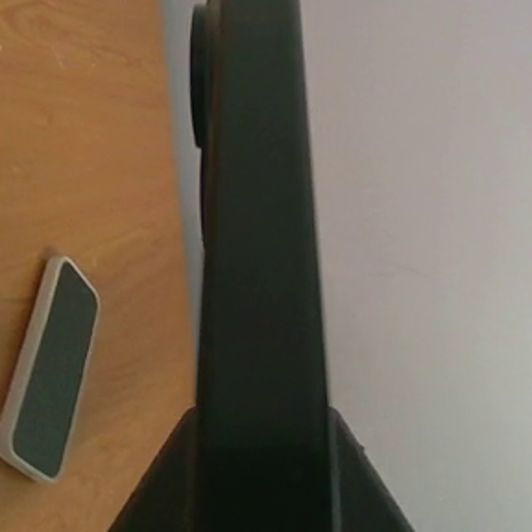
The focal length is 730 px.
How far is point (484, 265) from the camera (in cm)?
83.8
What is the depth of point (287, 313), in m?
0.07
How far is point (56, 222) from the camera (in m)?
0.56
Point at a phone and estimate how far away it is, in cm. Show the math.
Position in the image: (39, 414)
Edges: (22, 472), (80, 273)
Size in pixels = √((80 − 22)² + (472 − 273)²) = 207 px
True size ≈ 15.2 cm
Depth = focal length × true size ÷ size in pixels = 730 × 15.2 ÷ 207 = 53.6 cm
